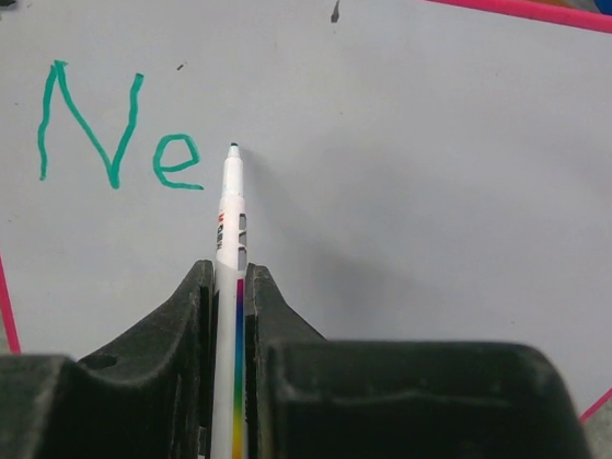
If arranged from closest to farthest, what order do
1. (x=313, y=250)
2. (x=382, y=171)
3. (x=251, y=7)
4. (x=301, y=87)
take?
1. (x=251, y=7)
2. (x=301, y=87)
3. (x=382, y=171)
4. (x=313, y=250)

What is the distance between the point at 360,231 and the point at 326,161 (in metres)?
0.05

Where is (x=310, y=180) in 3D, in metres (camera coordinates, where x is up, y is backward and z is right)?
(0.023, -0.220, 0.001)

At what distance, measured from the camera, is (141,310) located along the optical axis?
268 mm

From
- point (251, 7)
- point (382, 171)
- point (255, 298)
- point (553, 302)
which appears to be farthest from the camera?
point (553, 302)

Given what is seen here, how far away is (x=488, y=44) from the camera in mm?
192

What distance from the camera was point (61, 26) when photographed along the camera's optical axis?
0.16 meters

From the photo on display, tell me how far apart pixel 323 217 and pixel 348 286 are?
0.05 meters

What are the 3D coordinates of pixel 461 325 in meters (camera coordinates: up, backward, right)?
(-0.059, -0.305, 0.094)

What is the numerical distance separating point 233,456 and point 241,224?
7.3 centimetres

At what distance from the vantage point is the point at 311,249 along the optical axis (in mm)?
248

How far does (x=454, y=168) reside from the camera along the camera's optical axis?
22.7 centimetres

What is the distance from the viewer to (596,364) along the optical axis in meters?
0.35

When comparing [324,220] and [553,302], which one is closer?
[324,220]

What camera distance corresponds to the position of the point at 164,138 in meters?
0.20

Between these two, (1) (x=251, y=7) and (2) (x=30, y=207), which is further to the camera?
(2) (x=30, y=207)

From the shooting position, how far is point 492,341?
33.1 centimetres

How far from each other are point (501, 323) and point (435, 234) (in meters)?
0.10

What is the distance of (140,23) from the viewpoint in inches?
6.51

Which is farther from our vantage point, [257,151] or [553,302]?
[553,302]

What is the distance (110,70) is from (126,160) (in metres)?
0.04

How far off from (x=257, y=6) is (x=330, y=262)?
134mm

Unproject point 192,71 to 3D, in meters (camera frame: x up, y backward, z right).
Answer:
(0.061, -0.180, -0.044)
